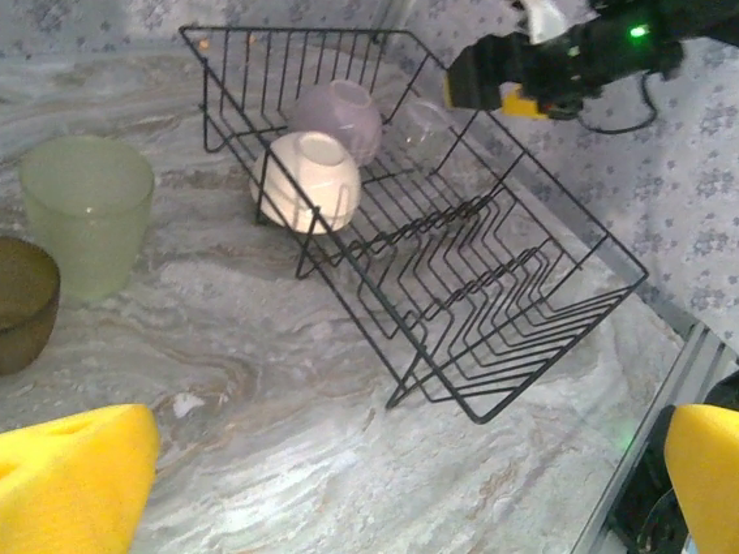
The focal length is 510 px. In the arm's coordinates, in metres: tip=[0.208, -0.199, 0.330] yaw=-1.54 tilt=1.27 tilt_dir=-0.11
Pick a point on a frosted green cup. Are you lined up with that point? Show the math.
Frosted green cup: at (86, 185)
Where the gripper would land if lowered straight down: below the image
Error right in the image ~ -0.149 m
Error up in the image ~ 0.224 m
Image right, in the arm's axes = (cos(yaw), sin(yaw)) = (cos(-1.54), sin(-1.54)) = (0.031, -1.000)
Image up, in the arm's axes = (-sin(yaw), cos(yaw)) = (1.000, 0.031)
Move = error right * image right + error up * image up = -0.149 * (0.031, -1.000) + 0.224 * (1.000, 0.031) = (0.219, 0.156) m
New position = tip + move = (0.208, -0.199) + (0.219, 0.156) = (0.427, -0.043) m
Length of the move = sqrt(0.219**2 + 0.156**2) = 0.269 m
Lined up (within 0.02 m)? 0.269 >= 0.02, so no
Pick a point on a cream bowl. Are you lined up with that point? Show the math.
Cream bowl: at (317, 162)
Where the gripper would land if lowered straight down: below the image
Error right in the image ~ -0.002 m
Error up in the image ~ 0.359 m
Image right, in the arm's axes = (cos(yaw), sin(yaw)) = (cos(-1.54), sin(-1.54)) = (0.031, -1.000)
Image up, in the arm's axes = (-sin(yaw), cos(yaw)) = (1.000, 0.031)
Move = error right * image right + error up * image up = -0.002 * (0.031, -1.000) + 0.359 * (1.000, 0.031) = (0.359, 0.013) m
New position = tip + move = (0.208, -0.199) + (0.359, 0.013) = (0.567, -0.186) m
Length of the move = sqrt(0.359**2 + 0.013**2) = 0.359 m
Lined up (within 0.02 m)? 0.359 >= 0.02, so no
